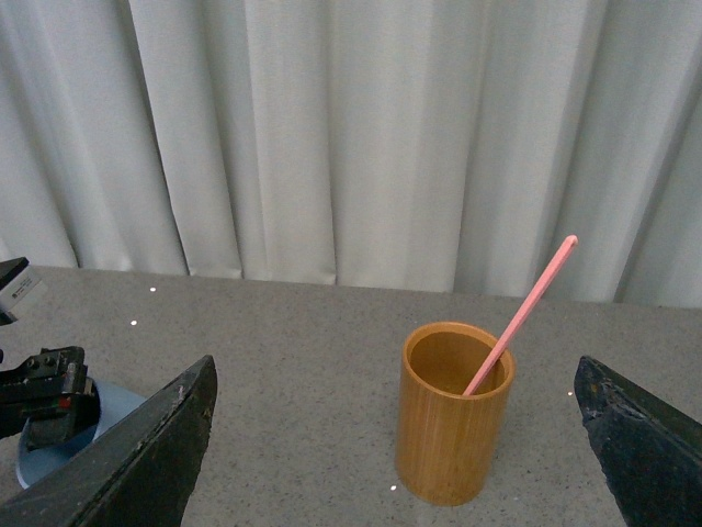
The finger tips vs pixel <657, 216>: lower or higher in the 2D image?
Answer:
Lower.
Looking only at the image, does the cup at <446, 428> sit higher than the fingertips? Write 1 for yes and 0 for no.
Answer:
0.
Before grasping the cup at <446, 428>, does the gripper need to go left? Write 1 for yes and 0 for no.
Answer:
0
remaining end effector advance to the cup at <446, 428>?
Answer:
Approx. 13.6 centimeters.
